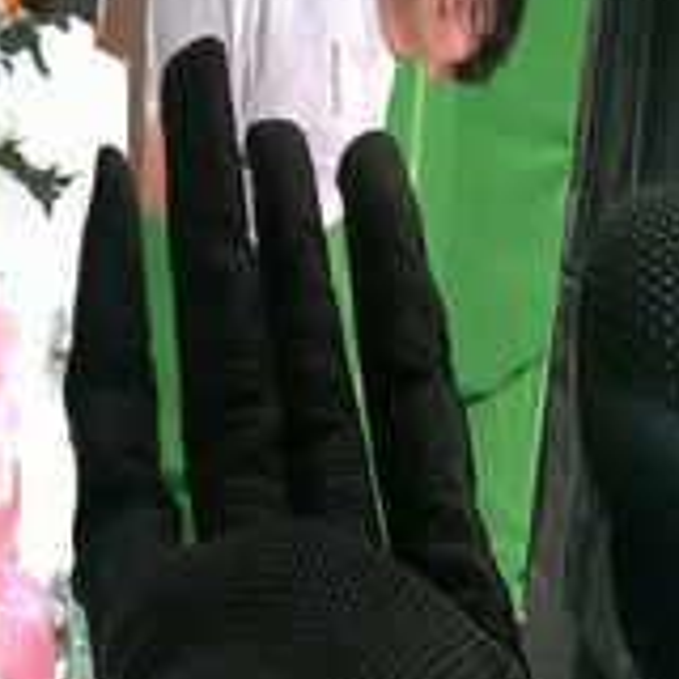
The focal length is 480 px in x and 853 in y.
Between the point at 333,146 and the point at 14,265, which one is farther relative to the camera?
the point at 333,146

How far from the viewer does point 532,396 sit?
5.308ft

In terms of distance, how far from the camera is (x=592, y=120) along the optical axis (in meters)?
2.67

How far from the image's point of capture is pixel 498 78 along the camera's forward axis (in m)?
1.44

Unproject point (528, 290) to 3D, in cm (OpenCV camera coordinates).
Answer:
(58.2, -8.7, 154.2)

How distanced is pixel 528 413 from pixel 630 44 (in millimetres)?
1503

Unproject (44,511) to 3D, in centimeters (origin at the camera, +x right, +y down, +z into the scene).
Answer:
(-20.3, 6.7, 31.5)

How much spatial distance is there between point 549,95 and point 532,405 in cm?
55.2

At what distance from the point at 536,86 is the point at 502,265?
0.31m

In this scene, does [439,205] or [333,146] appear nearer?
[333,146]

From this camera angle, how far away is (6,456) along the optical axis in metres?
0.27

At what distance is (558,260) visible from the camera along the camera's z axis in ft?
5.00

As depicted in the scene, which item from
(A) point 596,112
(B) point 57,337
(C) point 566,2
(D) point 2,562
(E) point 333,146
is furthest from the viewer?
(A) point 596,112

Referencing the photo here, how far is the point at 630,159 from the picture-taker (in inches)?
95.55

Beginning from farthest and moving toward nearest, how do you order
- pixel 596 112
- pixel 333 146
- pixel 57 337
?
1. pixel 596 112
2. pixel 333 146
3. pixel 57 337

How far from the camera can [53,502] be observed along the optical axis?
1.081ft

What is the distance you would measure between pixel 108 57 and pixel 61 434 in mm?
179

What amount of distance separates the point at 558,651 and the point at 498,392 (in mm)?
1503

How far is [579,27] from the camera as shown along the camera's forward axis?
1.44 m

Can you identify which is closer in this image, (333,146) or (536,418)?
(333,146)

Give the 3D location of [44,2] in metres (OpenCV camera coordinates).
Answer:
(-0.184, -0.119, 0.278)

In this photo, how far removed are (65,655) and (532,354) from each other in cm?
148.8

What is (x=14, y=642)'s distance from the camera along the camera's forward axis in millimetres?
245
